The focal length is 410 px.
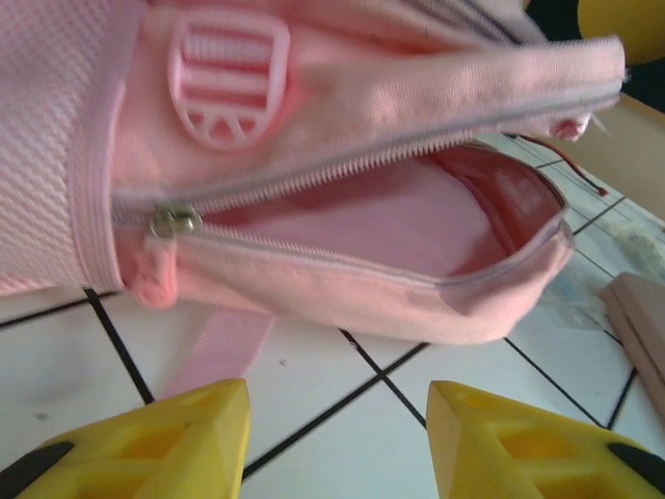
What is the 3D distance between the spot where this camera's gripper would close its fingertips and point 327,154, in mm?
68

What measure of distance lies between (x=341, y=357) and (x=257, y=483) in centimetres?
7.3

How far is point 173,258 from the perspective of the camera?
0.139 metres

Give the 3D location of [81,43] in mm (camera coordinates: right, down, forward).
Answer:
(-72, -61, 118)

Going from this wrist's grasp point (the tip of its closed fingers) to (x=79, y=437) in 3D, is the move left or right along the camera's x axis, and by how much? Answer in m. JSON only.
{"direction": "left", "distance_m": 0.042}

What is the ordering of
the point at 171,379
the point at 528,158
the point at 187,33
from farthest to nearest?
the point at 528,158 → the point at 171,379 → the point at 187,33

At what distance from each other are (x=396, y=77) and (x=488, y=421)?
93mm

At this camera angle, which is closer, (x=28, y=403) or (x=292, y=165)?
(x=292, y=165)

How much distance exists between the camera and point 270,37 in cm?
11.9

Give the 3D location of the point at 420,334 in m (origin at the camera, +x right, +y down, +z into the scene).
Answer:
(0.042, 0.039, 0.192)

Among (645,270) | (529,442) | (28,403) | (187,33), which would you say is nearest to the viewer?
(529,442)

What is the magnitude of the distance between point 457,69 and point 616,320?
298 mm

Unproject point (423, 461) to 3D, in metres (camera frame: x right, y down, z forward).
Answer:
(0.041, 0.092, 0.180)

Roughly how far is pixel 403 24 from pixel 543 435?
11.9cm

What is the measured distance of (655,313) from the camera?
1.004 ft

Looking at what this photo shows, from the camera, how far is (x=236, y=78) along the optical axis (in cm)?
12.0

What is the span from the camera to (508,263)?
0.686 ft

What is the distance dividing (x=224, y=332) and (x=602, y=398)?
233 millimetres

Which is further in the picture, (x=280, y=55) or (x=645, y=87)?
(x=645, y=87)

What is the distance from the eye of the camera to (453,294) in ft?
0.604

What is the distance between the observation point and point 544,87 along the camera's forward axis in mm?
123

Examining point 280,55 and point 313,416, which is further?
point 313,416

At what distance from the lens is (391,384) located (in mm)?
206

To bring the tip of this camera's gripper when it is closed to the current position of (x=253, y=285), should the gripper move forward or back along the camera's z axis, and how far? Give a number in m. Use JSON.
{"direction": "forward", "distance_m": 0.062}

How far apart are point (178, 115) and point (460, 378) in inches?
7.51

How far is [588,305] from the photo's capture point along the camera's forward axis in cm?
33.3

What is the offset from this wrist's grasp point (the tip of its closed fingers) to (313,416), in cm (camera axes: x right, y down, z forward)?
(-0.9, 3.7, 8.4)
